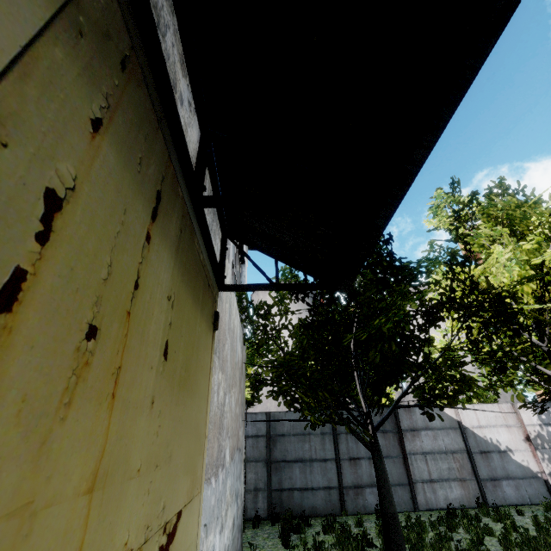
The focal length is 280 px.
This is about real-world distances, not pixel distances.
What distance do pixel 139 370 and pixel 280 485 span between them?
1283 centimetres

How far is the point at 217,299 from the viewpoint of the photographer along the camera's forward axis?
3236 millimetres

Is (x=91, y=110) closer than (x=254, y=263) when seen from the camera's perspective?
Yes

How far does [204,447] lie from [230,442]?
8.23 ft

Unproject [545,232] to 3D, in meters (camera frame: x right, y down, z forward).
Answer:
(7.01, -1.13, 7.16)

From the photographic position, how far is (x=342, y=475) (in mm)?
11336

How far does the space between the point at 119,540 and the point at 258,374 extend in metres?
18.6

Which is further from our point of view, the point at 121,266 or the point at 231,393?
the point at 231,393

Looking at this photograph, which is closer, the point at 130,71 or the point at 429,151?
the point at 130,71

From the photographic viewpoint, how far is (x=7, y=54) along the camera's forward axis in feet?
1.86

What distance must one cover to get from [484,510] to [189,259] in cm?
1430

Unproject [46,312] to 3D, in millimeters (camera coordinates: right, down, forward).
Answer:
(-552, 90, 663)

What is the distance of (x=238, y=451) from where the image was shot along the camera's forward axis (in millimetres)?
5988

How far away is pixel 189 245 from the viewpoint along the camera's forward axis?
201 centimetres

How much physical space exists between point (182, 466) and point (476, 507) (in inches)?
592

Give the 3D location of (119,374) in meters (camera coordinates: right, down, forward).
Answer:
(-0.57, 0.36, 1.00)

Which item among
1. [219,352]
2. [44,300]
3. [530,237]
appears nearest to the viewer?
[44,300]

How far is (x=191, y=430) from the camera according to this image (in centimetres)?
200

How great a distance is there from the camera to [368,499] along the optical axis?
36.1 feet

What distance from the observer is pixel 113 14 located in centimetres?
98

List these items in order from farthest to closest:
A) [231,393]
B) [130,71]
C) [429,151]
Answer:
[231,393] > [429,151] > [130,71]

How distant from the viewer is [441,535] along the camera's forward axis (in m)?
7.86

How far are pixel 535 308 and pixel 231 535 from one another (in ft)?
25.8
